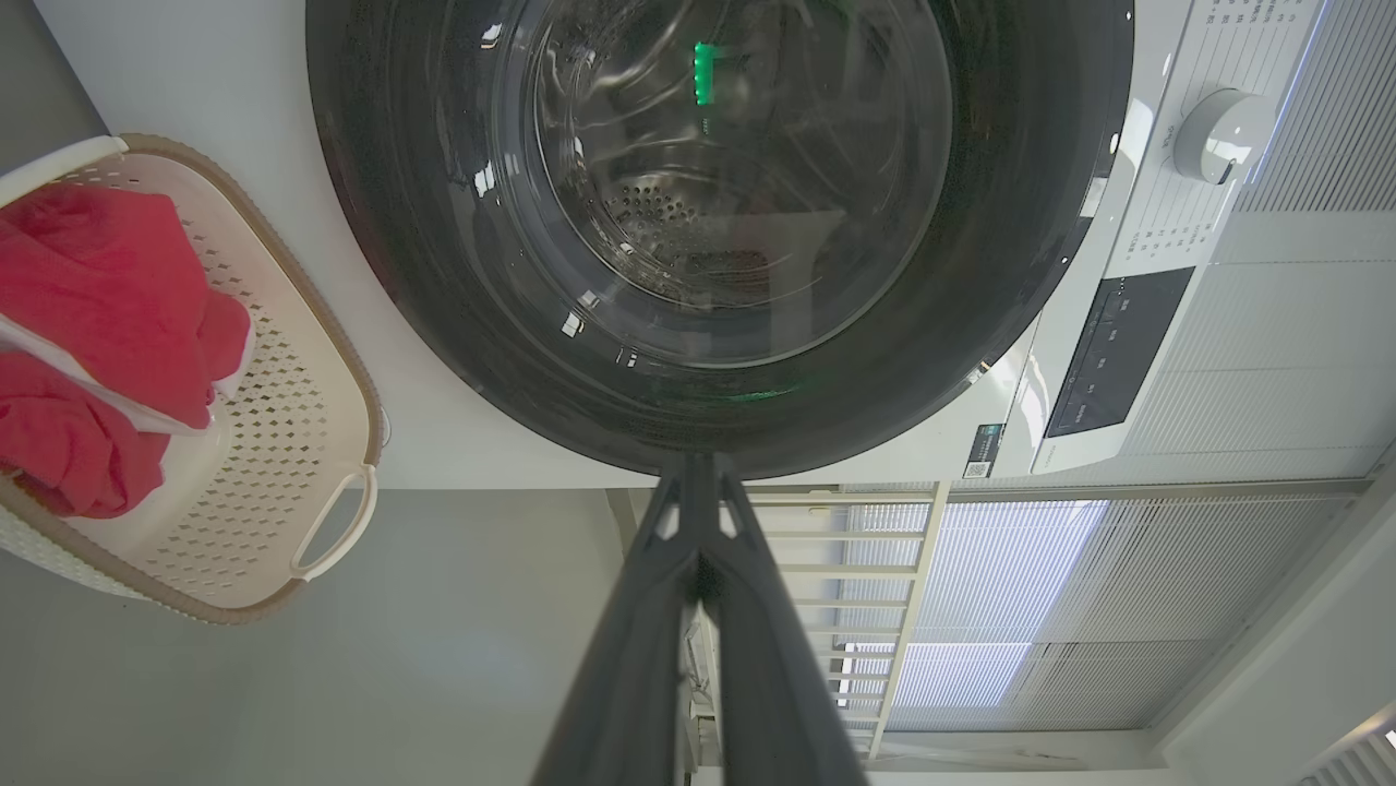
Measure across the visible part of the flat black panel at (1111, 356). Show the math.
True size ≈ 15.2 cm
Opposite edges: (1078, 432), (1148, 273)
Size in pixels = √((1148 − 1078)² + (432 − 273)²) = 174 px
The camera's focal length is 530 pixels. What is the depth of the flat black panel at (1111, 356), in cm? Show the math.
Depth = focal length × true size / size in pixels = 530 × 15.2 / 174 = 46.3 cm
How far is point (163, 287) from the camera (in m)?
0.292
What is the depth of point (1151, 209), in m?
0.375
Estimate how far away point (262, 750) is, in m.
0.504
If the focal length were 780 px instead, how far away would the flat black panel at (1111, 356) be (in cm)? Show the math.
Depth = focal length × true size / size in pixels = 780 × 15.2 / 174 = 68.1 cm
